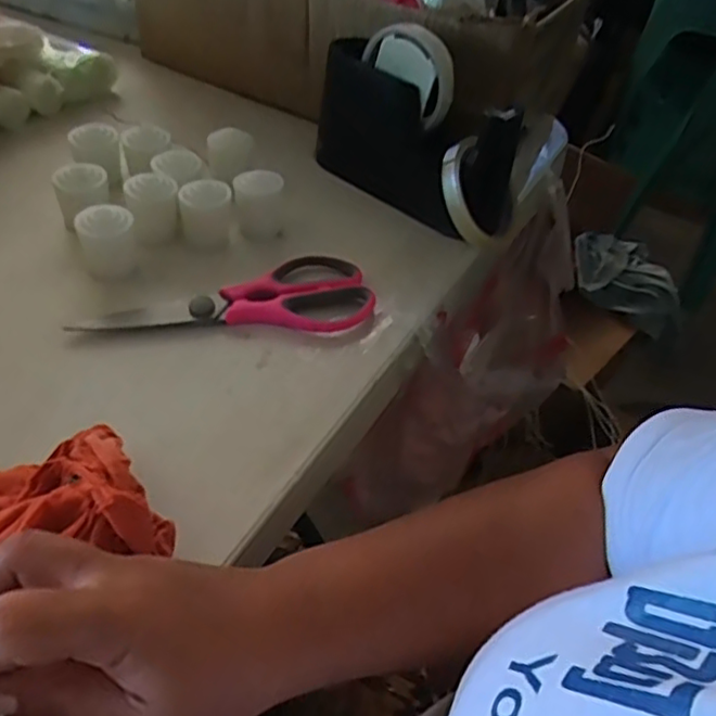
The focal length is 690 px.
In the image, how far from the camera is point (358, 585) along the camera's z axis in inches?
11.35

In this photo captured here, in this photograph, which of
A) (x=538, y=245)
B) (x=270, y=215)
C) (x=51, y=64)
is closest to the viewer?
(x=270, y=215)

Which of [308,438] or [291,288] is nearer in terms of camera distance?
[308,438]

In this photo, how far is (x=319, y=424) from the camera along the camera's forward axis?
42.2 centimetres

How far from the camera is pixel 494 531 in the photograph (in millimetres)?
326

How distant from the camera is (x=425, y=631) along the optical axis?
281 millimetres

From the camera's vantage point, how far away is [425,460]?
1.909 ft

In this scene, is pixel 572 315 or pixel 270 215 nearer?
pixel 270 215

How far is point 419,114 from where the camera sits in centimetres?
55.7

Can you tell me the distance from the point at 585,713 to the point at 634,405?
1.33 meters

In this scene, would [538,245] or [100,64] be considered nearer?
[100,64]

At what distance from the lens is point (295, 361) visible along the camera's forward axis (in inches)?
17.88

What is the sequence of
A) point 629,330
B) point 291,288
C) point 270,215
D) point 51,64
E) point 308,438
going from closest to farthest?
1. point 308,438
2. point 291,288
3. point 270,215
4. point 51,64
5. point 629,330

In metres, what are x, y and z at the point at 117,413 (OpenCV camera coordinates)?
(-0.141, 0.033, 0.403)

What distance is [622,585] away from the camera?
23.4 centimetres

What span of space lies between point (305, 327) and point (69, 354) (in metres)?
0.15

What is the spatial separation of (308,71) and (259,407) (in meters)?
0.40

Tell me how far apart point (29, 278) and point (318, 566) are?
1.072ft

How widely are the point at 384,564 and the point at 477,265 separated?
0.31m

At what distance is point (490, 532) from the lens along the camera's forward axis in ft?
1.07

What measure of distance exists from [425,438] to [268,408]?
0.18m

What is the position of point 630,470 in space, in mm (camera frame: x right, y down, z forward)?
(126, 52, 318)

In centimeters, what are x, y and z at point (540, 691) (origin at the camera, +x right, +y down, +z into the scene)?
(5.8, 10.6, 21.8)
